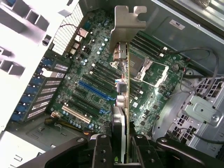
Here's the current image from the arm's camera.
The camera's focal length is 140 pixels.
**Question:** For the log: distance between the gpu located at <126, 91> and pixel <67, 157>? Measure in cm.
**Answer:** 7.8 centimetres

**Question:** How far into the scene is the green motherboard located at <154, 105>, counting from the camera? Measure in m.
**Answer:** 0.386 metres

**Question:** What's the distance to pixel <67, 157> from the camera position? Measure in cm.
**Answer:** 8.7 centimetres

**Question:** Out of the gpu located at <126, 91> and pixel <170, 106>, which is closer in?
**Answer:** the gpu located at <126, 91>

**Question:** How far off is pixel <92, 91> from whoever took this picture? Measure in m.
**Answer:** 0.379 metres

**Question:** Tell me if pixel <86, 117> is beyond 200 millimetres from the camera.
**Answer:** yes

